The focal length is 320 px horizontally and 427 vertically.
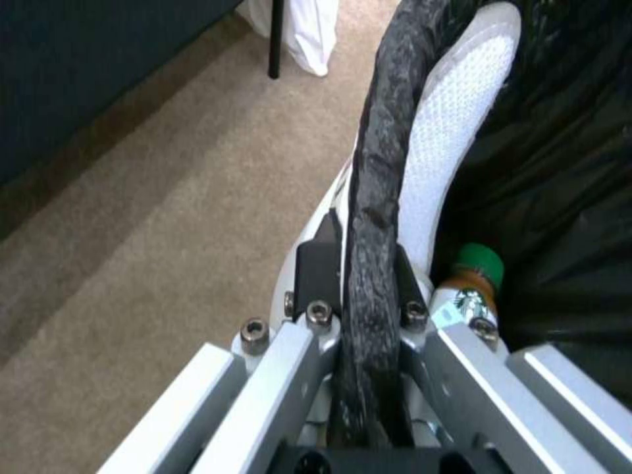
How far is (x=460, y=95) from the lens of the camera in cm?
15.0

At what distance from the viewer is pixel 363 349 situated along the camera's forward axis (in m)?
0.093

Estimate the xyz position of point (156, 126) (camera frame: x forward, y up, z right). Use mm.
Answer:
(591, 152, -294)

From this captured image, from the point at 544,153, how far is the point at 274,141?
484mm

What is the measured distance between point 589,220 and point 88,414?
0.530 meters

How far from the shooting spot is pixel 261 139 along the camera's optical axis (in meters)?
0.631

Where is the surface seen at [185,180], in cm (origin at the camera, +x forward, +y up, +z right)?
(55.6, 7.3, -22.4)

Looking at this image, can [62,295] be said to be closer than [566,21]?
No

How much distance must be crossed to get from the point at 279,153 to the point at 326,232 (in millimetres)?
516

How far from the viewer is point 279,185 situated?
593mm

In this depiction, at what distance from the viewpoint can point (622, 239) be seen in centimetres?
22.0

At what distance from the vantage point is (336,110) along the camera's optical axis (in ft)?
2.348

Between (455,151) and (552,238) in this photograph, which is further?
(552,238)

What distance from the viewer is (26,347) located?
40.3 centimetres

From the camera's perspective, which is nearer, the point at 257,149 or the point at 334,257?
the point at 334,257

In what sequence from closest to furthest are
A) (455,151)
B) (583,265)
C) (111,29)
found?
(455,151) → (583,265) → (111,29)

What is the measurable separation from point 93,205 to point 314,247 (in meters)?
0.516

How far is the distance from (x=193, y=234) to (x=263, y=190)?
0.443 feet

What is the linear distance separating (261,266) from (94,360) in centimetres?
24.1

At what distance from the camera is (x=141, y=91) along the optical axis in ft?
2.033

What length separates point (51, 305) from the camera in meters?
0.430

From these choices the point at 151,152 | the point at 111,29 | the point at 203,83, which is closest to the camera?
the point at 111,29

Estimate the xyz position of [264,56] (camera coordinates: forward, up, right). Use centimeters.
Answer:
(73.8, 31.0, -11.7)
